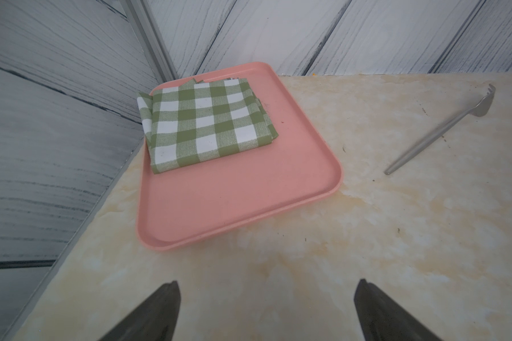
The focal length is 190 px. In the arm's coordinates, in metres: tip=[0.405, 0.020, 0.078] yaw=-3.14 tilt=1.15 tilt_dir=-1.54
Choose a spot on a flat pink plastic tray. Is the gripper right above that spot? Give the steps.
Flat pink plastic tray: at (247, 192)
Spot straight below the gripper: (265, 307)
Error right in the picture ≈ -0.017 m
Error up in the picture ≈ 0.098 m
Picture right, in the arm's axes = (cos(yaw), sin(yaw)) = (cos(-3.14), sin(-3.14)) = (-1.000, -0.002)
Picture up, in the arm's axes = (-sin(yaw), cos(yaw)) = (0.002, -1.000)
Move = error right × picture right + error up × picture up = -0.017 × (-1.000, -0.002) + 0.098 × (0.002, -1.000) = (0.017, -0.098) m
Goal = tip + move = (0.405, 0.020) + (0.017, -0.098) = (0.422, -0.078) m
Length of the move = √(0.017² + (-0.098)²) = 0.099 m
Lined up (within 0.02 m)? 0.099 ≥ 0.02, so no
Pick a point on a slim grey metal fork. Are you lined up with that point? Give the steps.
Slim grey metal fork: at (437, 133)
Spot straight below the gripper: (265, 307)
Error right in the picture ≈ 0.217 m
Error up in the picture ≈ 0.171 m
Picture right, in the arm's axes = (cos(yaw), sin(yaw)) = (cos(-3.14), sin(-3.14)) = (-1.000, -0.002)
Picture up, in the arm's axes = (-sin(yaw), cos(yaw)) = (0.002, -1.000)
Move = error right × picture right + error up × picture up = 0.217 × (-1.000, -0.002) + 0.171 × (0.002, -1.000) = (-0.217, -0.171) m
Goal = tip + move = (0.405, 0.020) + (-0.217, -0.171) = (0.188, -0.151) m
Length of the move = √((-0.217)² + (-0.171)²) = 0.276 m
Lined up (within 0.02 m)? 0.276 ≥ 0.02, so no
